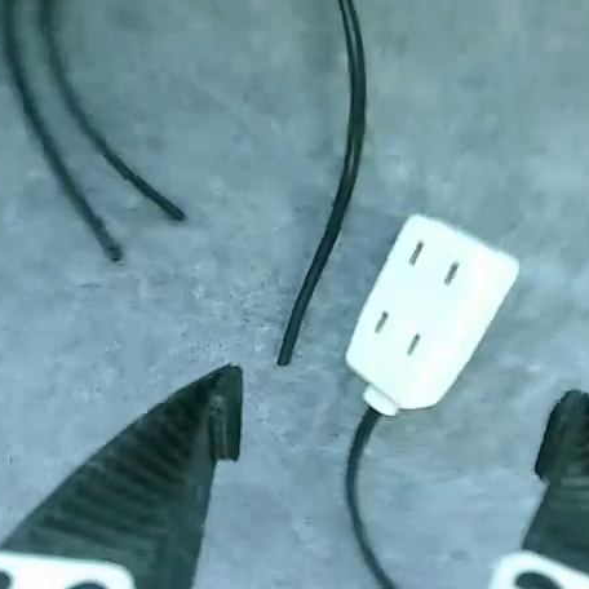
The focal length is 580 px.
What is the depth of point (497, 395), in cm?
19.1
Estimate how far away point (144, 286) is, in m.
0.204
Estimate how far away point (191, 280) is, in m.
0.201
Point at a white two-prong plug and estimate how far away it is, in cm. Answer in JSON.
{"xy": [442, 286], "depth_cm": 16.2}
